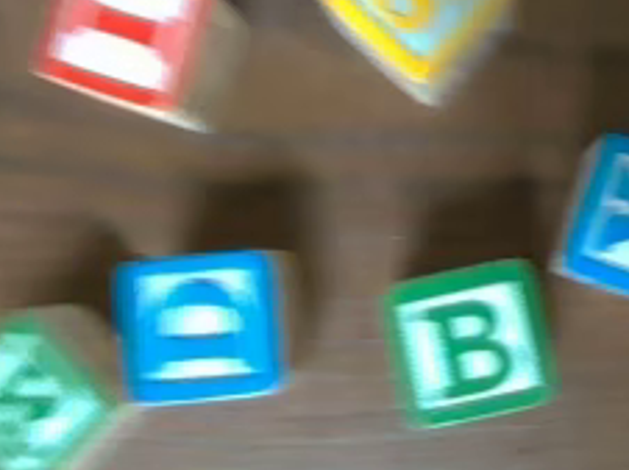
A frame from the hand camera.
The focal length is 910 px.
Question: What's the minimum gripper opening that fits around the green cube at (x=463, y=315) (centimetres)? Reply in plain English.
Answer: The physical width of the green cube at (x=463, y=315) comes out to 3cm.

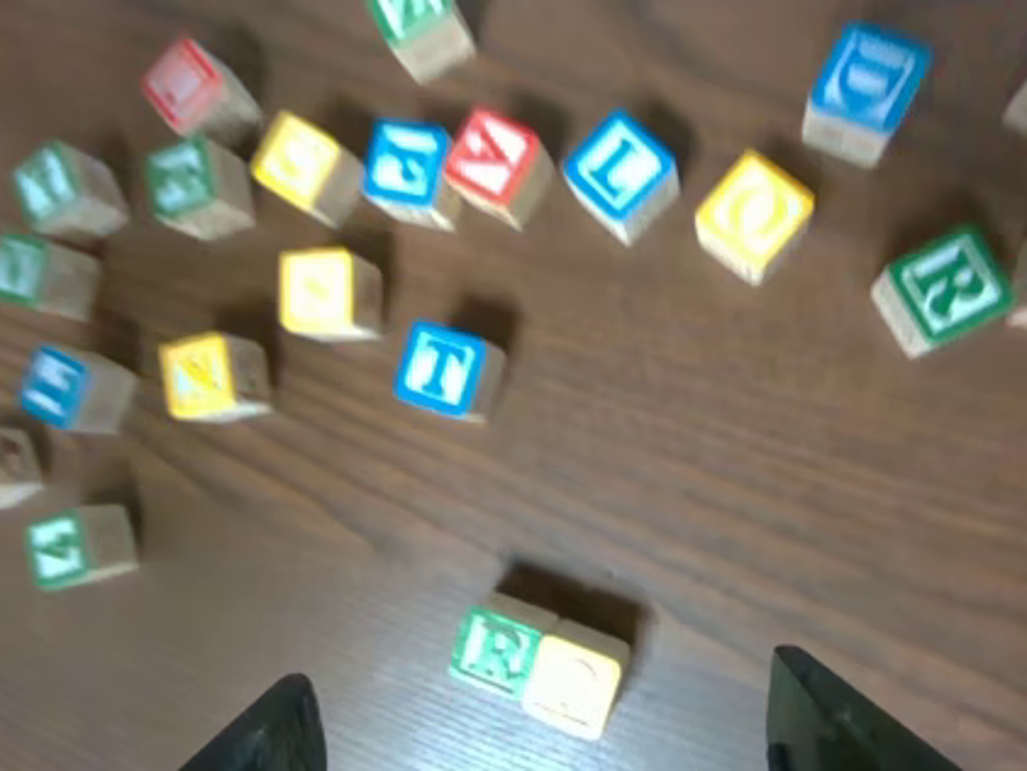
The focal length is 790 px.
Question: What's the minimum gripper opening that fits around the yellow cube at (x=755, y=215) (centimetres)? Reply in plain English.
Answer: The physical width of the yellow cube at (x=755, y=215) comes out to 3cm.

